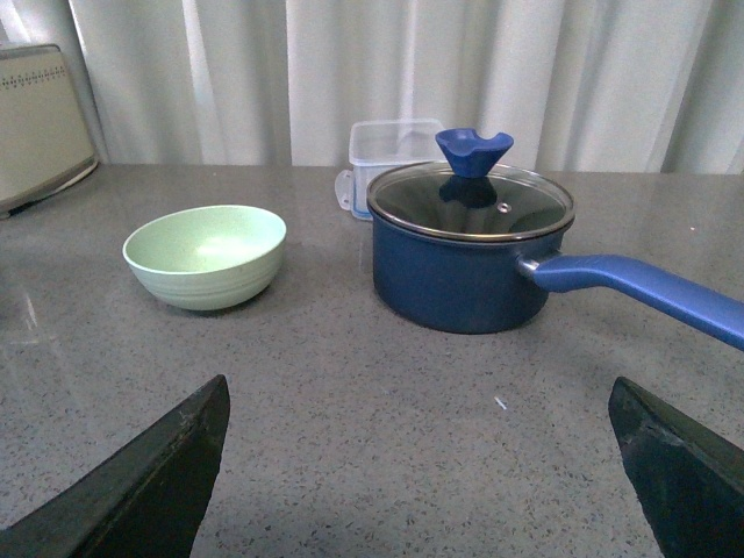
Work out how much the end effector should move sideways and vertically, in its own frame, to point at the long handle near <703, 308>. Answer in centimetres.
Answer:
16.1 centimetres to the right and 5.8 centimetres down
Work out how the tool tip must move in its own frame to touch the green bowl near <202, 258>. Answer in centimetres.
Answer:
17.2 centimetres to the left, 13.2 centimetres down and 32.2 centimetres forward
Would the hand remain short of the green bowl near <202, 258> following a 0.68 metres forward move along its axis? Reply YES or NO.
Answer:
NO
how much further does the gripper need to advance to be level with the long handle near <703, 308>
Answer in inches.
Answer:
about 4.8 inches
